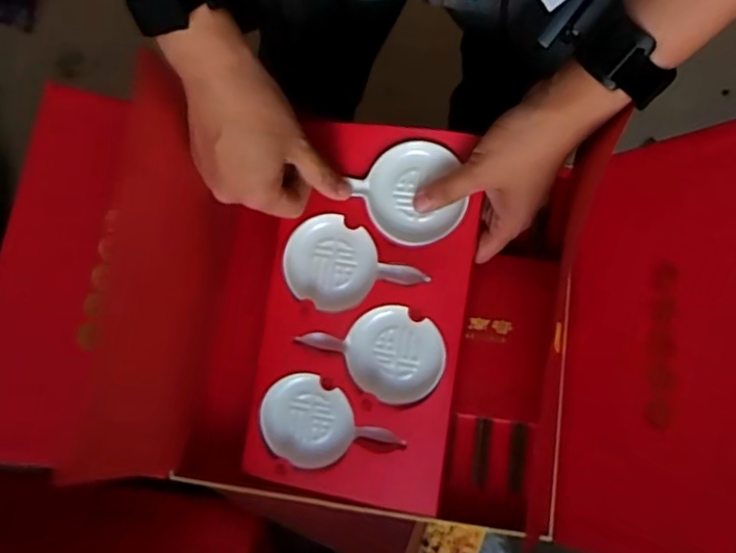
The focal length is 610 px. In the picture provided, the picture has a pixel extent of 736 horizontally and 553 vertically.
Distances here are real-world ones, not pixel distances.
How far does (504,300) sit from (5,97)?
4.166 ft

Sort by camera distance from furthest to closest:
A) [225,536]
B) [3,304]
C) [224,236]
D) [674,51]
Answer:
[225,536] → [224,236] → [3,304] → [674,51]

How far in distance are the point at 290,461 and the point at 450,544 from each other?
0.532ft

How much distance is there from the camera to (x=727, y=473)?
0.349 meters

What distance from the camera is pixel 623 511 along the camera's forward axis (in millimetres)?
394

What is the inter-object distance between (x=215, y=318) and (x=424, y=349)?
0.576 feet

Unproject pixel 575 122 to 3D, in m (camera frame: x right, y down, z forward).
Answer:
(0.127, -0.095, 0.375)

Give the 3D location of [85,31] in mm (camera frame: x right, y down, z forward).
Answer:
(-629, -546, 1366)

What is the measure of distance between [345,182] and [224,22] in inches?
5.55

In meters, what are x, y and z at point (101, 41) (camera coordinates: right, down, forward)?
(-0.589, -0.520, 1.354)

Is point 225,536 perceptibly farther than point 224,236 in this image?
Yes

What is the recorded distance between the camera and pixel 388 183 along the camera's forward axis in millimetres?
451

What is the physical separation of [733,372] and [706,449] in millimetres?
49

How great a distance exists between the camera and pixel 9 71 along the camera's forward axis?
132.6 cm

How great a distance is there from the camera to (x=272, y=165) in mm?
402

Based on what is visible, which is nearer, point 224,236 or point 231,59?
point 231,59

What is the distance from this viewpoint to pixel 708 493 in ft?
1.166

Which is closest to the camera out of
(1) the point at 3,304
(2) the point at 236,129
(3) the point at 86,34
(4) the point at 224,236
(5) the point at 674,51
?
(5) the point at 674,51

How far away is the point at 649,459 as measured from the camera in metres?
0.390

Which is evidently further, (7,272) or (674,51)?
(7,272)

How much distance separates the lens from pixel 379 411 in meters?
0.443

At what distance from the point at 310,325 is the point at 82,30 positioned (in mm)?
1234

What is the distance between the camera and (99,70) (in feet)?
4.410
